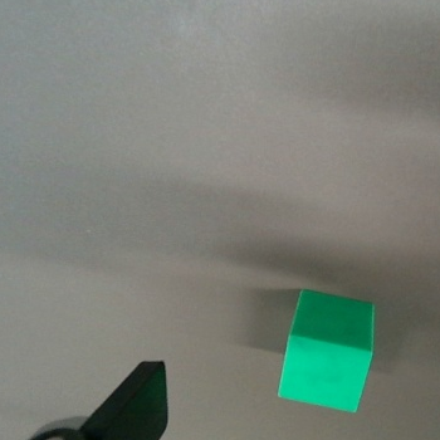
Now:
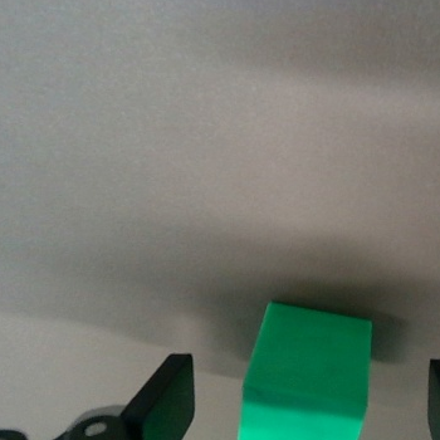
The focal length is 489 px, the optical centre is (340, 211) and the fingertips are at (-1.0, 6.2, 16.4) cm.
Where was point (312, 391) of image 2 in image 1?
[337, 341]
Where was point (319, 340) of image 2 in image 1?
[339, 313]
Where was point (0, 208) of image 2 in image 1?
[120, 218]
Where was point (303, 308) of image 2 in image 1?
[326, 295]
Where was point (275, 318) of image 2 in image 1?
[307, 299]
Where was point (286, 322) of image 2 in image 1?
[314, 302]
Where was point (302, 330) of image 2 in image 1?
[327, 307]
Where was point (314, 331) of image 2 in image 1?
[336, 307]
